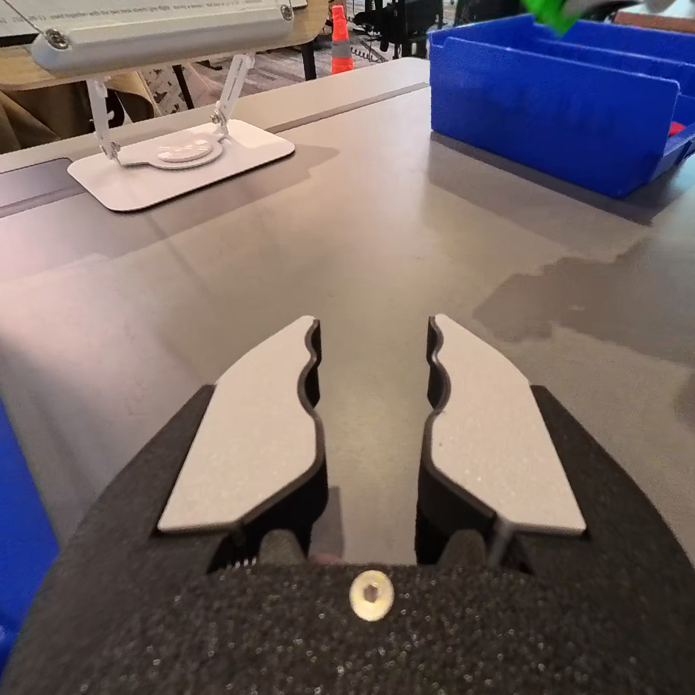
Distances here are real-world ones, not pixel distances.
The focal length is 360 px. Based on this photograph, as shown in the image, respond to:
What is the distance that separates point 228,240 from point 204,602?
32.3 cm

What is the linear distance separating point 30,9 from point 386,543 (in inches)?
16.15

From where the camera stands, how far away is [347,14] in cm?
434.0

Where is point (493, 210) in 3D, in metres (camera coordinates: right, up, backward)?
(0.146, 0.136, -0.342)

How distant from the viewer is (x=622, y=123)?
0.978 feet

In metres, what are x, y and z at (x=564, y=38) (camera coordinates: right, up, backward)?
(0.297, 0.421, -0.458)

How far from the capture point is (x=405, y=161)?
0.425 m

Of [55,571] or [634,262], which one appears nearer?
[55,571]

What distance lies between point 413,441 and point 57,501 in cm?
17.9

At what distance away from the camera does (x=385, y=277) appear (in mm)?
285

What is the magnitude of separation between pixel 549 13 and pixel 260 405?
0.820 ft

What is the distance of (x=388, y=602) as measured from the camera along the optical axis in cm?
4.9

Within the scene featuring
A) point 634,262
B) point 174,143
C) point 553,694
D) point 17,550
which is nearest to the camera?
point 553,694

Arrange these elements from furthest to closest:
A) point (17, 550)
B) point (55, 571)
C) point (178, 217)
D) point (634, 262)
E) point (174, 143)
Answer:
1. point (174, 143)
2. point (178, 217)
3. point (634, 262)
4. point (17, 550)
5. point (55, 571)

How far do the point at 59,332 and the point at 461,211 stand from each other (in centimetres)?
34.4

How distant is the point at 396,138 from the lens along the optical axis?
472 millimetres

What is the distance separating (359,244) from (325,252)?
32 millimetres

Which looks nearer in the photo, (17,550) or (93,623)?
(93,623)

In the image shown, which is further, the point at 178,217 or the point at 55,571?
the point at 178,217

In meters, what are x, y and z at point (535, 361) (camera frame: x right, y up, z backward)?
(0.122, -0.008, -0.220)

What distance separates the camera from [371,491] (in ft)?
0.583

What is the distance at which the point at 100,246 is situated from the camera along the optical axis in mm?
338

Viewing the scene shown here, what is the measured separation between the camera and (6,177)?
445mm
